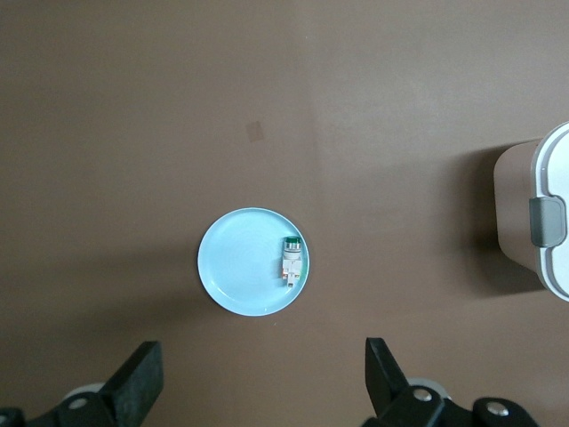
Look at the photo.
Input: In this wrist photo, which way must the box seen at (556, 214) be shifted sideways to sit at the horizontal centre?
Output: left
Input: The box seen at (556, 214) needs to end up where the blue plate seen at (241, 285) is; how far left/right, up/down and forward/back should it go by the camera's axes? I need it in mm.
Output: 415 to the left, 118 down, 158 forward
